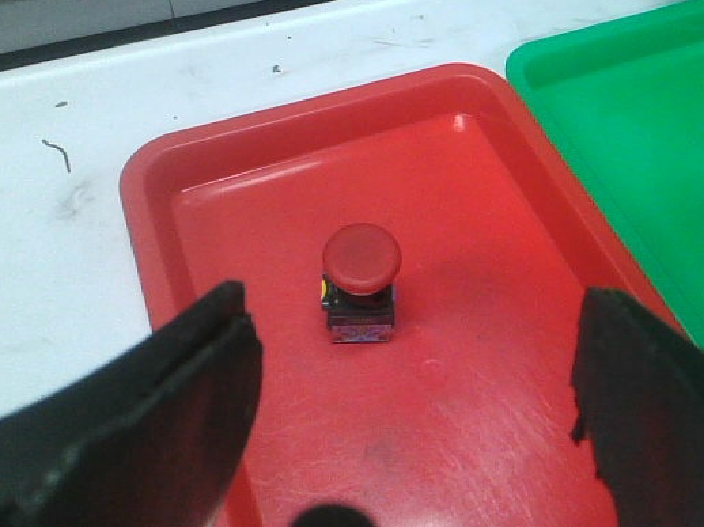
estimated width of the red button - 0.036 meters
